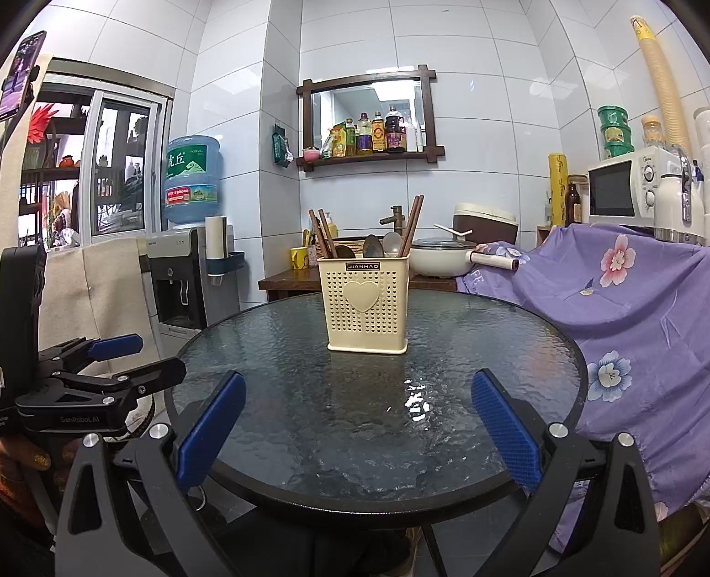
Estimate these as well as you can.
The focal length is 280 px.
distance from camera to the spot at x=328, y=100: 1340 mm
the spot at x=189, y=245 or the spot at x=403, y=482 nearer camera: the spot at x=403, y=482
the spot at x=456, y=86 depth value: 1146 mm
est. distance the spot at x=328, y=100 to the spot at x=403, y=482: 1693 mm
